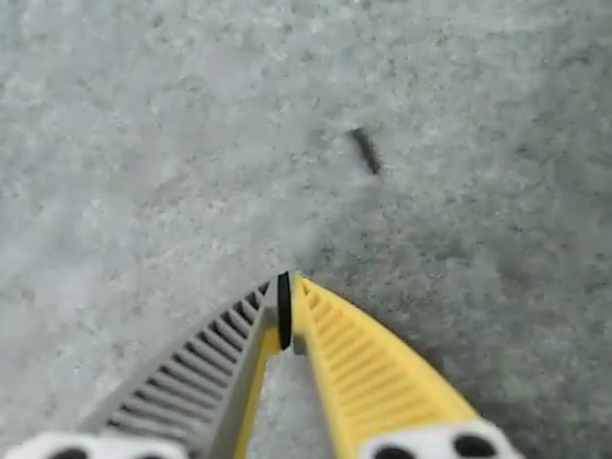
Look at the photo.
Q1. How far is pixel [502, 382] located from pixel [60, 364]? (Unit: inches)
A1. 4.6 in

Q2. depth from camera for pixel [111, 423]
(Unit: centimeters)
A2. 8.2 cm

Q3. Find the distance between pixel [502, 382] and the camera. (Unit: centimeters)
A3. 12.5 cm

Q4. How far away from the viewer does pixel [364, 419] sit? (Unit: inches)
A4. 3.4 in

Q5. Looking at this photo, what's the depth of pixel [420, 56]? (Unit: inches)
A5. 5.0 in

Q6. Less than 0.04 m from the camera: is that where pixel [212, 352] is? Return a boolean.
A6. False

